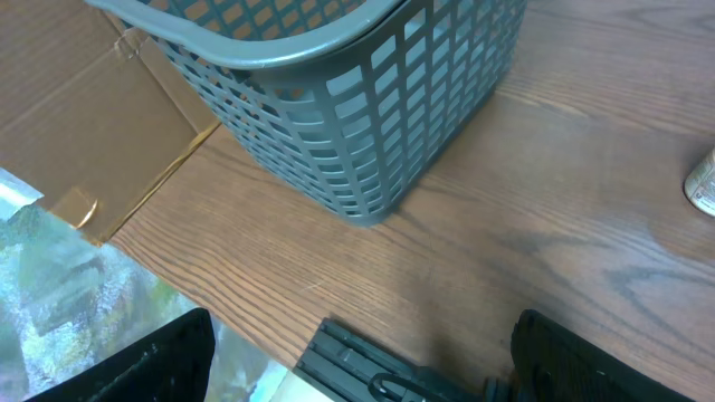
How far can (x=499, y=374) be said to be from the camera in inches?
13.03

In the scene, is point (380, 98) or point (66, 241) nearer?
point (380, 98)

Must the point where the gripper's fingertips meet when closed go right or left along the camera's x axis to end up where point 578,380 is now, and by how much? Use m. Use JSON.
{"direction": "right", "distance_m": 0.042}

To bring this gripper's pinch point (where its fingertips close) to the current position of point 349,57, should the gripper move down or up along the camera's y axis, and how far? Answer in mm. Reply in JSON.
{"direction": "up", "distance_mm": 118}

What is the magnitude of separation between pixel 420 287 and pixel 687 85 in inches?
17.44

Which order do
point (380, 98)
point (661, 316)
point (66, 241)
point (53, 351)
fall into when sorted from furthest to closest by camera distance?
point (53, 351) → point (66, 241) → point (661, 316) → point (380, 98)

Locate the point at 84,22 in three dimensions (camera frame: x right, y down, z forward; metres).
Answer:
(-0.314, -0.203, 0.410)

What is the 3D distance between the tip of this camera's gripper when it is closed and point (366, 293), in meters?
0.313

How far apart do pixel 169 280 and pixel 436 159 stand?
37.5 centimetres

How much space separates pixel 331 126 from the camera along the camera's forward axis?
260mm

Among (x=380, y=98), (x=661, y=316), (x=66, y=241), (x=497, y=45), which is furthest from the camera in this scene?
(x=66, y=241)

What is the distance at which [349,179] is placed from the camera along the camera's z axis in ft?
1.076

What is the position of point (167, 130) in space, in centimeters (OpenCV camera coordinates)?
(-28.8, -10.6, 53.9)

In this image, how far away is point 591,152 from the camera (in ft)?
1.444

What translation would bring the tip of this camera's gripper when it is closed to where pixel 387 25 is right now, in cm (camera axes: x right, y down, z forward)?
(1.7, -14.0, 12.3)

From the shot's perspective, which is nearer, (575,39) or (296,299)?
(296,299)

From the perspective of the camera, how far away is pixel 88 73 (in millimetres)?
431

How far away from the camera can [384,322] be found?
0.380 meters

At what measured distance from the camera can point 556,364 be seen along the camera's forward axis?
0.243ft

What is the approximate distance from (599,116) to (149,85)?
0.603 meters

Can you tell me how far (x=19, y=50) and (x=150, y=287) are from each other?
39.2 cm

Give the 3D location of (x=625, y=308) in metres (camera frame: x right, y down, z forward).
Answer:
(0.251, 0.102, 0.340)

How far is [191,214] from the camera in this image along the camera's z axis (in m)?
0.517

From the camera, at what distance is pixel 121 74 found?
0.460 metres

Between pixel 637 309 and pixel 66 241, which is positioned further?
pixel 66 241

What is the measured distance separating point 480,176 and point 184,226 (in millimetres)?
406

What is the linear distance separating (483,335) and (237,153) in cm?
43.0
